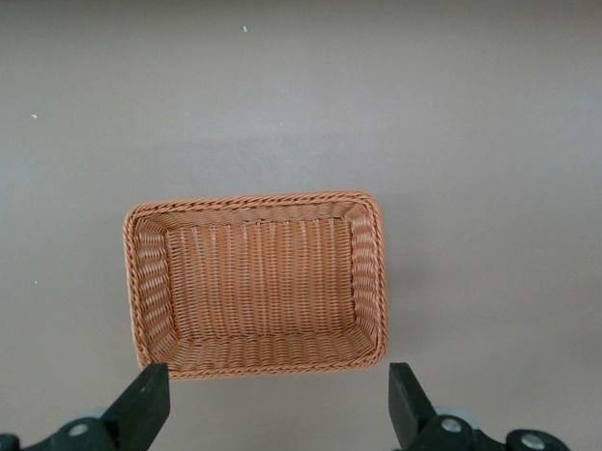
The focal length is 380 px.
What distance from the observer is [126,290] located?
1.826 feet

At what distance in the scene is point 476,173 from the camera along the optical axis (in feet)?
1.81

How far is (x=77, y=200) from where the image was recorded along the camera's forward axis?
1.803 ft

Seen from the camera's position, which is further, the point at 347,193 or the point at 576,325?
the point at 576,325

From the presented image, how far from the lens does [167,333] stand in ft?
1.80

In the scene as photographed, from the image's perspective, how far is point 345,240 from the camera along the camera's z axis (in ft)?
1.81

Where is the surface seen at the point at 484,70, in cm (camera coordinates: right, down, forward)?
(26.8, -22.6, 54.4)

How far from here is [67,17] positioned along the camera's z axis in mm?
533

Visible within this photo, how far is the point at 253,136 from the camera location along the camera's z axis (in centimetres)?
54.7

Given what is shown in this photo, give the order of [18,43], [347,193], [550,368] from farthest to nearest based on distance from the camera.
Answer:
[550,368] > [18,43] > [347,193]

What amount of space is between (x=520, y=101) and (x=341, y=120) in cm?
26.5

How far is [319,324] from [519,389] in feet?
1.08

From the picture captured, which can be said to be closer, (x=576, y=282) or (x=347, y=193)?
(x=347, y=193)

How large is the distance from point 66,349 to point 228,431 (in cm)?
27.6

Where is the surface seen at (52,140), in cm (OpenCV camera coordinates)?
(-36.1, -12.4, 54.4)

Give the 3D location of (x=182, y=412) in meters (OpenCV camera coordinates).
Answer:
(-0.182, 0.287, 0.567)

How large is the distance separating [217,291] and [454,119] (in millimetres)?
432

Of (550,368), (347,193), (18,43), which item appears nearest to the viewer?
(347,193)

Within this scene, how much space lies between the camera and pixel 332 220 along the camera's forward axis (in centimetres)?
55.1

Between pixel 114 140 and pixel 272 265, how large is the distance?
11.56 inches

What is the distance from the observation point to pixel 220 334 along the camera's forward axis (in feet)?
1.84

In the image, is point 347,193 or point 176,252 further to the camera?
point 176,252

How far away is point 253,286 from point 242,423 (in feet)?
0.70
